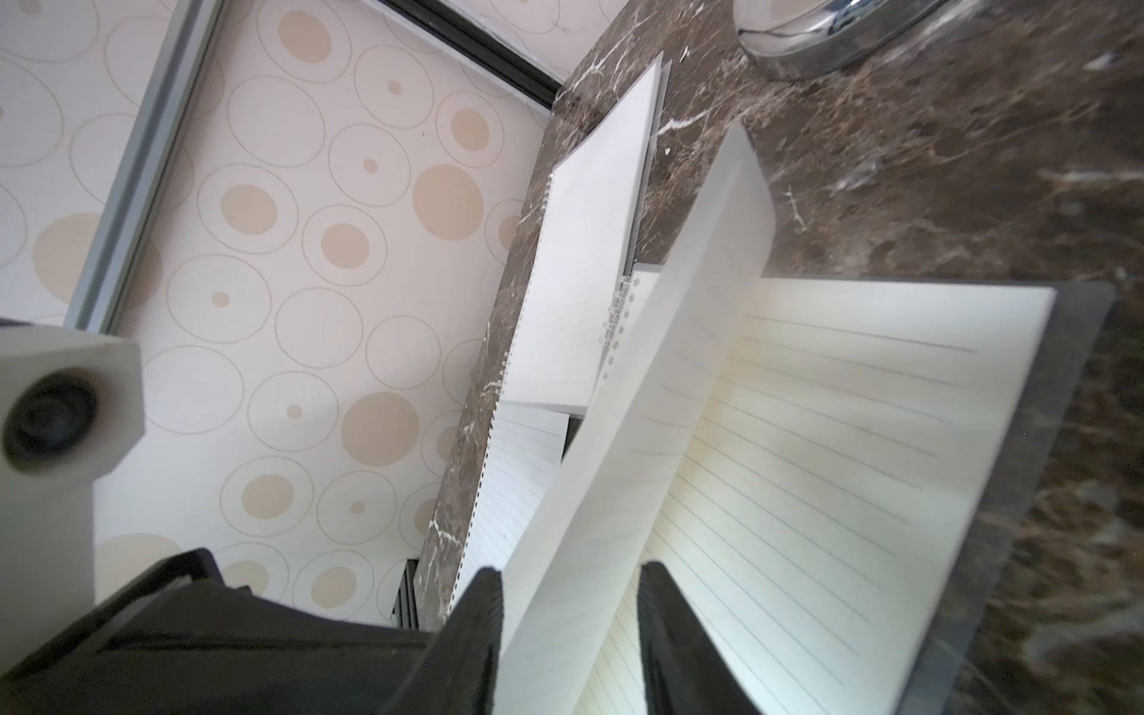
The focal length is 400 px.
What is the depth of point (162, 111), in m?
0.445
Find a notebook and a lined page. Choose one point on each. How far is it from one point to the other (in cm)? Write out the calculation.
Notebook: at (593, 185), depth ≈ 35.8 cm
Lined page: at (820, 504), depth ≈ 12.7 cm
Offset in the image plane ≈ 19.5 cm
Depth offset = 35.8 - 12.7 = 23.1 cm
Straight-line distance = sqrt(offset in the image plane^2 + depth offset^2) = sqrt(19.5^2 + 23.1^2) = 30.2 cm
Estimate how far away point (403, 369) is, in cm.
60.2
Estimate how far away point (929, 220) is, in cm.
12.3
